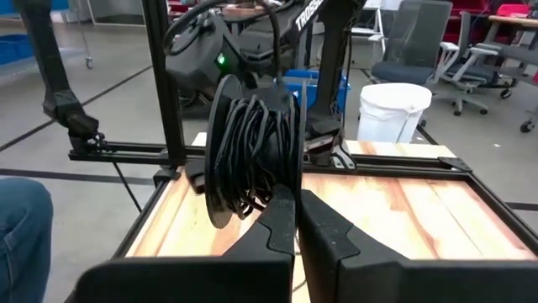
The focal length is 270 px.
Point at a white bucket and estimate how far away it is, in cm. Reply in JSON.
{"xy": [395, 102], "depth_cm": 164.0}
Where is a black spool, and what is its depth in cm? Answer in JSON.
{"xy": [229, 93], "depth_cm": 13.0}
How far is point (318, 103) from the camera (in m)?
0.604
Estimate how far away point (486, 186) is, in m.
0.626
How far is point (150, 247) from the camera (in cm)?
47.1
